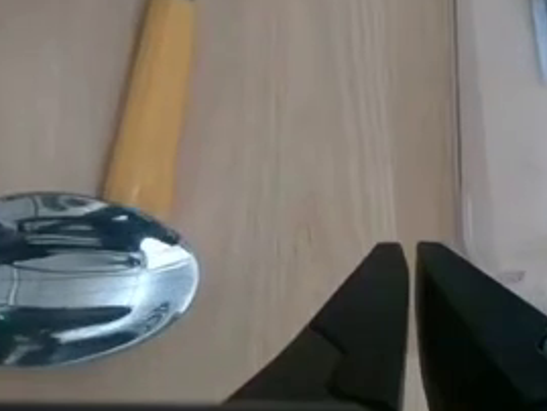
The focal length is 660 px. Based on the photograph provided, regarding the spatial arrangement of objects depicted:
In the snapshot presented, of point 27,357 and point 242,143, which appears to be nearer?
point 27,357

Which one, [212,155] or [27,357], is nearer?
[27,357]

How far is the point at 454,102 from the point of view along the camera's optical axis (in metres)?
0.253

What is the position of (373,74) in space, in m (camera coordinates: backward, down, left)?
(-0.236, -0.048, -0.037)

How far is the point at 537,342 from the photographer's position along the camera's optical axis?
69mm

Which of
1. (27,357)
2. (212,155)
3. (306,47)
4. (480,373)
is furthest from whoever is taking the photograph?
(306,47)

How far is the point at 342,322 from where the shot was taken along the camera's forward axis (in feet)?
0.249

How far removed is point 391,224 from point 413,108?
0.154 ft

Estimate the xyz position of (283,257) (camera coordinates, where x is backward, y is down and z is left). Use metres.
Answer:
(-0.207, 0.016, -0.004)

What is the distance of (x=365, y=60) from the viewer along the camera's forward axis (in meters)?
0.235

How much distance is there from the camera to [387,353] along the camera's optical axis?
0.068 m

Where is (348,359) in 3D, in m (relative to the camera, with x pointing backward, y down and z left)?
(-0.067, 0.015, -0.008)

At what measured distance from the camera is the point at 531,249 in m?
0.258

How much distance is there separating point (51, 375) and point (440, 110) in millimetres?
161

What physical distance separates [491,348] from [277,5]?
17.6 cm

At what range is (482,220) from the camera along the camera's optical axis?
0.248m

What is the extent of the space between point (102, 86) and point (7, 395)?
0.272 feet

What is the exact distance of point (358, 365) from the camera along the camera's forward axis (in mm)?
66

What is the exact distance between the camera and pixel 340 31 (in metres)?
0.232

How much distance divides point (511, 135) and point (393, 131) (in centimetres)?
6.3

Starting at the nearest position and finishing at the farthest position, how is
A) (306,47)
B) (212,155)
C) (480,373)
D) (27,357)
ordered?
(480,373), (27,357), (212,155), (306,47)

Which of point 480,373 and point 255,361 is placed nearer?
point 480,373
